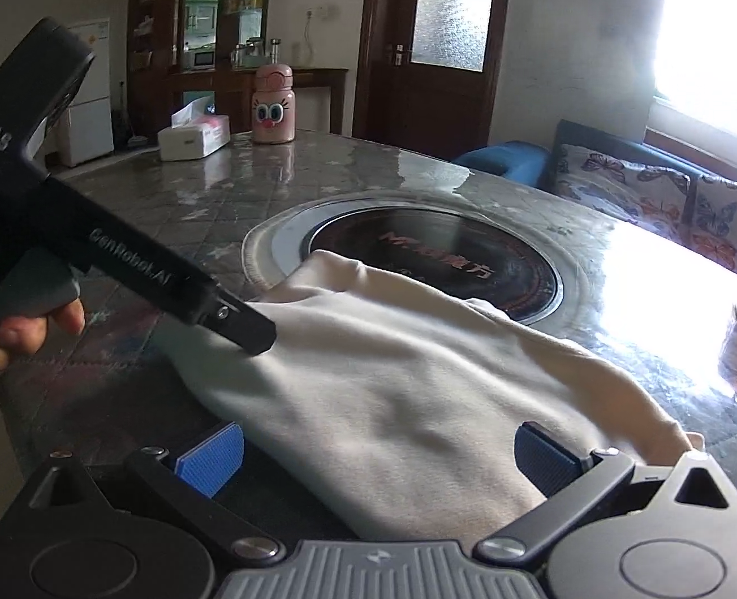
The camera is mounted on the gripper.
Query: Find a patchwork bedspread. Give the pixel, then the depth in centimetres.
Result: This photo doesn't show any patchwork bedspread.
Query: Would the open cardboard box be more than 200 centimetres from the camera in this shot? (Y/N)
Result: I can't tell, because I don't see any open cardboard box.
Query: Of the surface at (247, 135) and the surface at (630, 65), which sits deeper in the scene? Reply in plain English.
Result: The surface at (630, 65) is the more distant one.
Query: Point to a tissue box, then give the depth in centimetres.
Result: (194, 136), 61 centimetres
